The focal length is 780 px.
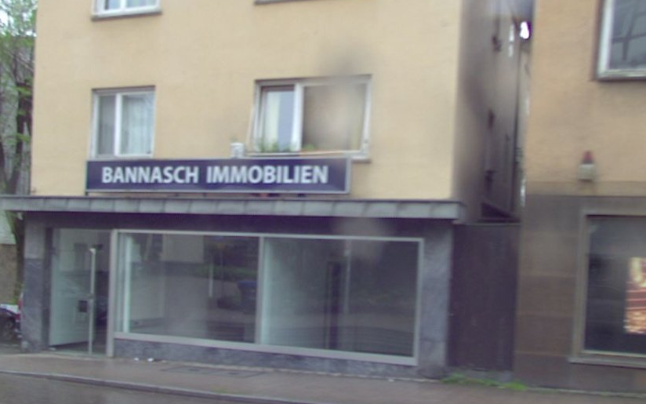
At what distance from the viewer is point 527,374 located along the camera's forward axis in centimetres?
1221

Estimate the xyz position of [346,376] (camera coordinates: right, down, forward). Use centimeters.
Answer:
(38, 285, 1306)

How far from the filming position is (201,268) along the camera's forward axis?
1951 centimetres

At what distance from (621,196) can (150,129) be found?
27.8ft

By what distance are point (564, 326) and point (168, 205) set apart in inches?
271

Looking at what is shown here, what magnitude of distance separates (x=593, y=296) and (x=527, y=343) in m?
1.20

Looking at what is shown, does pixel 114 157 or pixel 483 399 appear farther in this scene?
pixel 114 157

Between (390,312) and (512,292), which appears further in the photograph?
(390,312)

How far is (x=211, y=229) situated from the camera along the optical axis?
1415 centimetres

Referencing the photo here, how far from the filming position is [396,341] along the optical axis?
1799 cm

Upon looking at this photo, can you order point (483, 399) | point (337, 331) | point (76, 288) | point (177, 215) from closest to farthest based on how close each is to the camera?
point (483, 399) → point (177, 215) → point (76, 288) → point (337, 331)

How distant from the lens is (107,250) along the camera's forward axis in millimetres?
17288

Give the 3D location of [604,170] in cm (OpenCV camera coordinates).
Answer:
(413, -42, 1209)

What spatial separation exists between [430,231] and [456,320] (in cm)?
146

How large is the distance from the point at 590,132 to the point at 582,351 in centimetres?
318

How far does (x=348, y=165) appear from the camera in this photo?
1303cm

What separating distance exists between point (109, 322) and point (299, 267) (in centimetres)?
386

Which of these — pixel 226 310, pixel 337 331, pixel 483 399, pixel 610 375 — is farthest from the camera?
pixel 226 310

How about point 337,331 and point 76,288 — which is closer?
point 76,288

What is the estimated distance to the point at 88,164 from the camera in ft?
48.3

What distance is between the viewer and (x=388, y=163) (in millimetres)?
13277

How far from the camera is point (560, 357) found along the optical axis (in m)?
12.1

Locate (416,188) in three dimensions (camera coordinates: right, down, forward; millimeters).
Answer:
(1500, -191, 13064)
